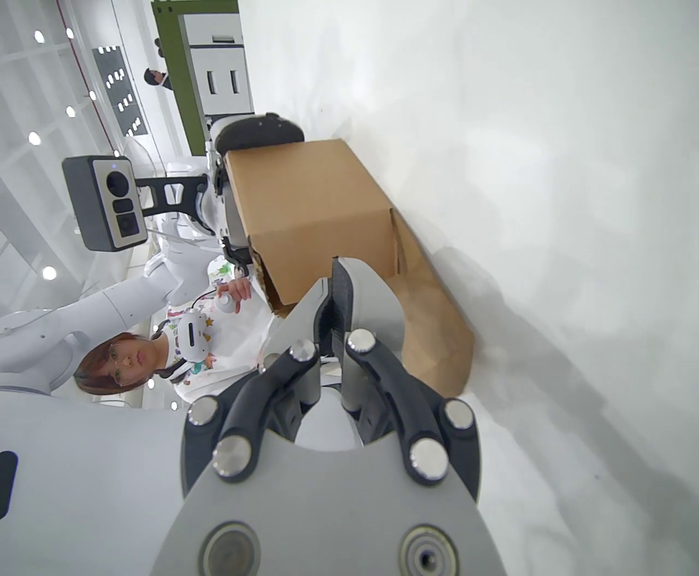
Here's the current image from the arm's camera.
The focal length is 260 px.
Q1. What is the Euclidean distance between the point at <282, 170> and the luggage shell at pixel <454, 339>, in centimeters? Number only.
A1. No luggage shell in view

Q2. Locate a carton and estimate the distance from the camera (centimeters).
A2. <312, 201>, 14.2 cm

Q3. How far from the camera would you say the point at <240, 181> is, in centimeters? Number only.
A3. 14.8

